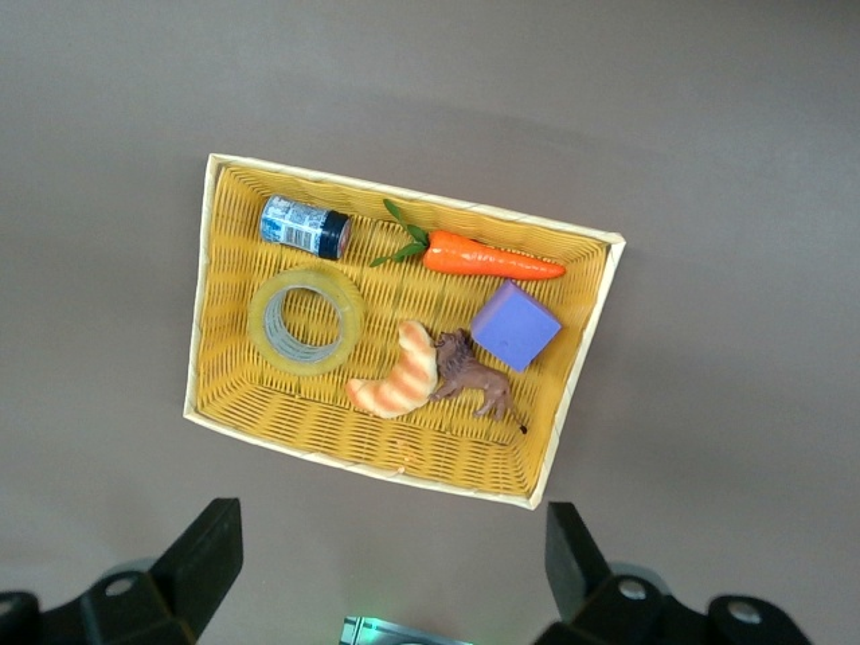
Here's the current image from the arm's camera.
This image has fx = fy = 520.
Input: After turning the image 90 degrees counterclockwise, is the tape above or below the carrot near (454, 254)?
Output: below
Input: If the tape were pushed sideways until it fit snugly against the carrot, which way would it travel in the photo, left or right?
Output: right
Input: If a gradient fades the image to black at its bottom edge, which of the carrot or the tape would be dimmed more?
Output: the tape
